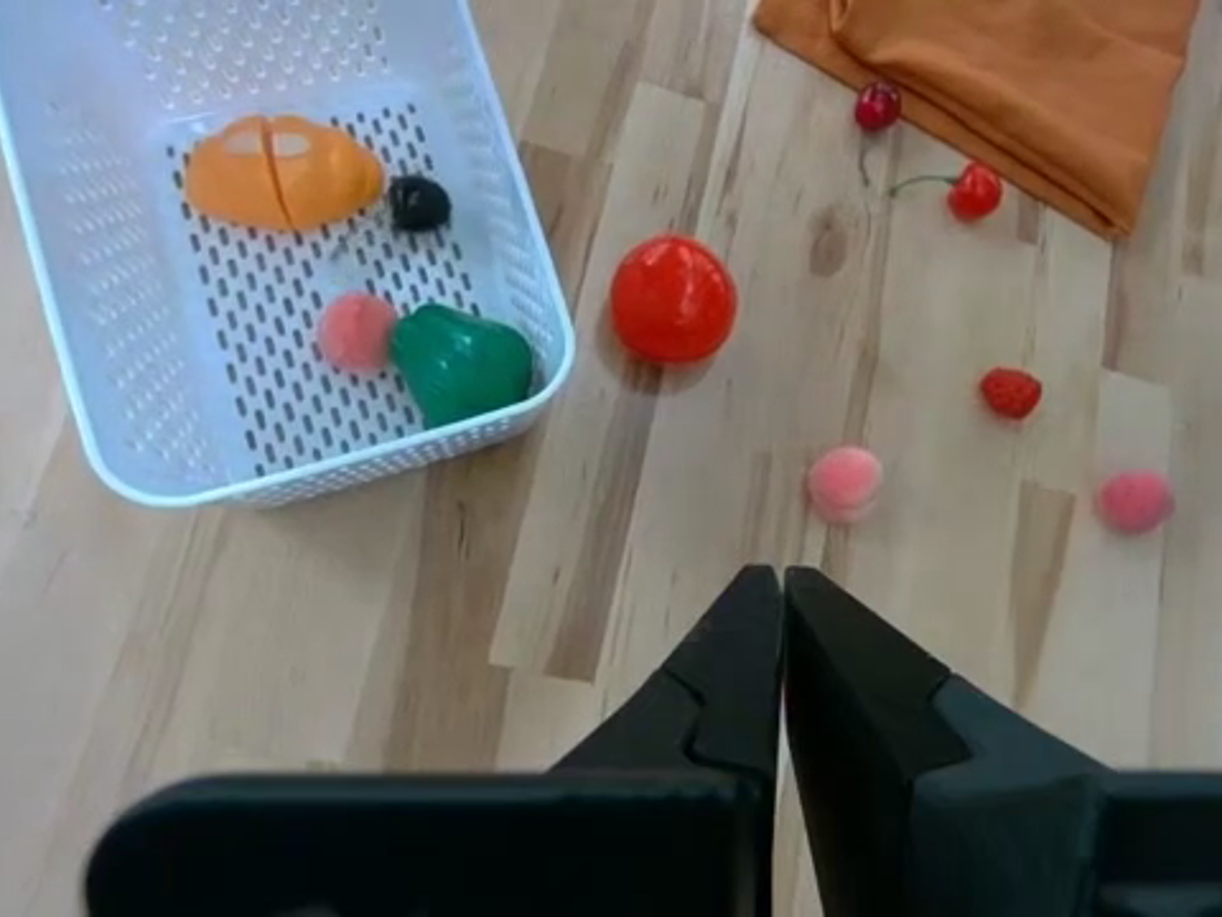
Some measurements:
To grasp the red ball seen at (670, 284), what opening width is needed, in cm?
It's about 5.3 cm across.

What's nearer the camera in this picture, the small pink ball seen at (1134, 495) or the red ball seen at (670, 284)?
the red ball

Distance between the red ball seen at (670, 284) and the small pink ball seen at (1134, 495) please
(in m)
Best guess: 0.243 m.

